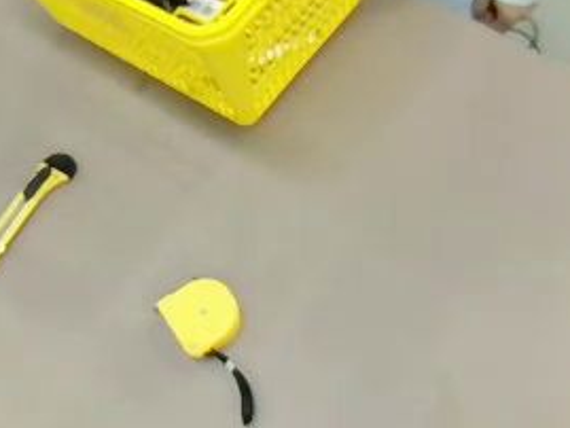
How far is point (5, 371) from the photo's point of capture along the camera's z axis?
25.27 inches

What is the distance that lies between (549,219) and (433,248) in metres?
0.107

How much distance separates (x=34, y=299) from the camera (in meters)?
0.669

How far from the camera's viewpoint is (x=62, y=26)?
2.662 feet

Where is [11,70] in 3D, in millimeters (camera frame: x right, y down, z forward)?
(-296, -158, 794)

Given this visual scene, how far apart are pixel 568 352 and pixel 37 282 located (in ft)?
1.534

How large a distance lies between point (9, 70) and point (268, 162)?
31.9cm

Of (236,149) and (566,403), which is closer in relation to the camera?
(566,403)

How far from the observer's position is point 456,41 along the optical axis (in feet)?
2.387

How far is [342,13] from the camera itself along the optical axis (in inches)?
28.43

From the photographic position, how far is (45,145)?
2.438 ft

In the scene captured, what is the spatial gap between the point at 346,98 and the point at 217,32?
0.689 ft

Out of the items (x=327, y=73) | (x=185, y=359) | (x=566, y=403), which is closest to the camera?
(x=566, y=403)

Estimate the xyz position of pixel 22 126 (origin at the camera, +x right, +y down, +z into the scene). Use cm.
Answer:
(-26.9, -9.2, 75.8)

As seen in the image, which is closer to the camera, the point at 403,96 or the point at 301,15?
the point at 301,15

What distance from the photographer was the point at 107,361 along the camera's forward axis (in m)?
0.634

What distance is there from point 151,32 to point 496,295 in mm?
356

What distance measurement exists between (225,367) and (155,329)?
0.070 m

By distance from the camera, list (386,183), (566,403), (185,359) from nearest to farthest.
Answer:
(566,403), (185,359), (386,183)

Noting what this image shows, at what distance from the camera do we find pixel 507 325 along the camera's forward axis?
0.605 meters

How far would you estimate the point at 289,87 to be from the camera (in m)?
0.730

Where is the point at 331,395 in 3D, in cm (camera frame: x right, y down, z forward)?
(3.8, 14.3, 59.9)
